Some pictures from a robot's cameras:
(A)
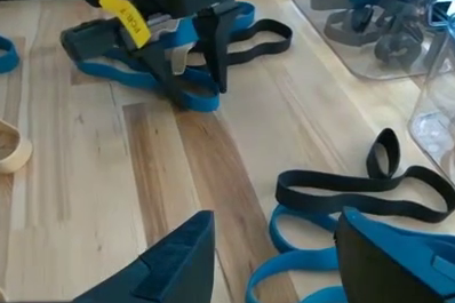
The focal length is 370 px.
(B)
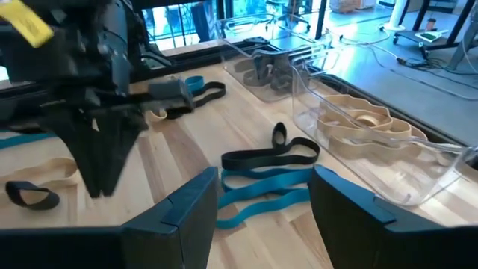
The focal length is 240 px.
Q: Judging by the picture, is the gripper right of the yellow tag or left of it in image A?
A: right
